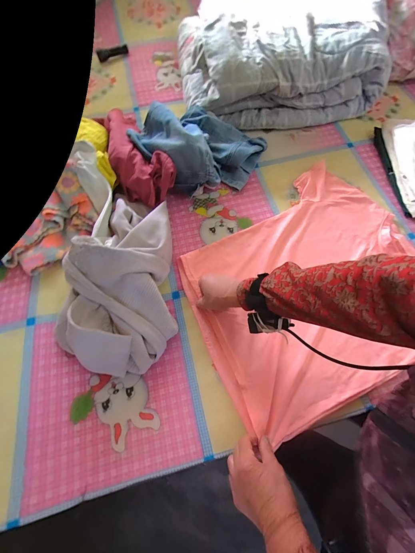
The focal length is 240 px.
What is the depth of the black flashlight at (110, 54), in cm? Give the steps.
Edge pixels: (97, 56), (128, 50)
Real size ≈ 11.7 cm
Size in the image = √((128 − 97)² + (56 − 50)²) = 32 px
Depth = focal length × real size ÷ size in the image = 240 × 11.7 ÷ 32 = 87.8 cm
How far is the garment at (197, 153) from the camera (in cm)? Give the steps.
Edge pixels: (128, 130), (244, 186)
Real size ≈ 35.6 cm
Size in the image = √((244 − 128)² + (186 − 130)²) = 129 px
Depth = focal length × real size ÷ size in the image = 240 × 35.6 ÷ 129 = 66.2 cm
